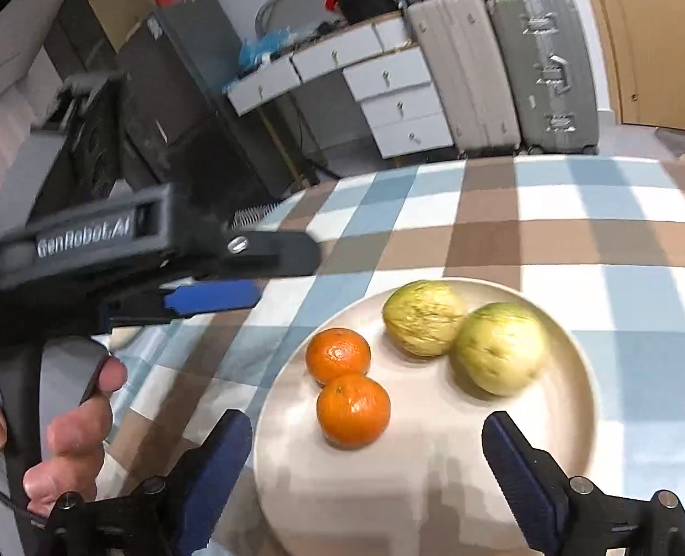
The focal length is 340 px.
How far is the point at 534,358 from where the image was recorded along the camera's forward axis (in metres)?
0.141

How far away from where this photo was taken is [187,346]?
363 millimetres

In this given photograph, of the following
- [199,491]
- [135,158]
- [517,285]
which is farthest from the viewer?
[135,158]

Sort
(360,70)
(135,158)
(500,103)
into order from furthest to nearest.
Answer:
1. (135,158)
2. (360,70)
3. (500,103)

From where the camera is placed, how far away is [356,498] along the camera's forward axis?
0.159m

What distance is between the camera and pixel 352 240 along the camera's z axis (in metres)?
0.369

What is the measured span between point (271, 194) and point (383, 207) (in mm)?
1646

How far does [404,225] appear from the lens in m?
0.348

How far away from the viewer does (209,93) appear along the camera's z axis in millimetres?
1525

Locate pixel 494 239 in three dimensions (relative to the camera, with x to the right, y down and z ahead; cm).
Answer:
(13.2, -3.7, 27.6)

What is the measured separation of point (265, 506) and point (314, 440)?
2.27 inches

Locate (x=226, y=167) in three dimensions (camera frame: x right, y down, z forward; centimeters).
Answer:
(-69.1, -67.7, 187.3)

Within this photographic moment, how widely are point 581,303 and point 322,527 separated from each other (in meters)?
0.220

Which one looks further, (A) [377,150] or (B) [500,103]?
(A) [377,150]

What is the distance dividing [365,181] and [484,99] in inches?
41.08

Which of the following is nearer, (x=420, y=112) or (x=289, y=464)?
(x=289, y=464)

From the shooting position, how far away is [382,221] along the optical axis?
37.5cm

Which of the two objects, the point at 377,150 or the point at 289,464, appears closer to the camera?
the point at 289,464

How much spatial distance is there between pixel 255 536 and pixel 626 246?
13.89 inches

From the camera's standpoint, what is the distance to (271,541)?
0.157 m

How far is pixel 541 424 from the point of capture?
14.4 cm

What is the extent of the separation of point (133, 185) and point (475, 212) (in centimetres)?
283.7

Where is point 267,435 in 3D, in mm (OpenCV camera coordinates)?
(-49, 98, 194)
